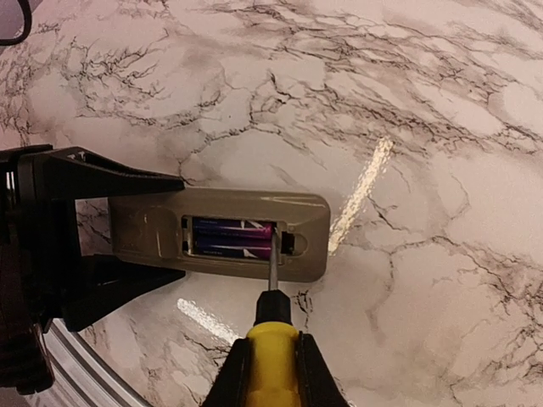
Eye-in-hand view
**From the camera's point of view, is the yellow-handled screwdriver at column 271, row 352 or the spot at column 431, row 66 farther away? Use a full sentence.**
Of the pair the spot at column 431, row 66 and the yellow-handled screwdriver at column 271, row 352, the one farther out is the spot at column 431, row 66.

**So how far is the spot at column 175, row 311 from the yellow-handled screwdriver at column 271, row 352? [inches] Use a full sentence.**
Going straight from the spot at column 175, row 311 to the yellow-handled screwdriver at column 271, row 352 covers 4.6 in.

**What depth does the camera see the spot at column 13, row 126 at? [inches] Use a full sentence.**
The range from the camera to the spot at column 13, row 126 is 10.2 in.

**Let me know the depth of the spot at column 375, row 154. [inches] Use a full sentence.**
Along the camera's viewing axis, the spot at column 375, row 154 is 6.9 in out.

**The spot at column 282, row 251 vs the spot at column 127, row 71: is the first one nearer the camera?**
yes

**Along the viewing direction, how far away is the spot at column 175, row 311? [inches] Use a full sentence.**
The range from the camera to the spot at column 175, row 311 is 6.9 in.

**Distance of the spot at column 188, row 57 from the lens? [inches] Use a full sentence.**
The camera is separated from the spot at column 188, row 57 by 8.7 in.

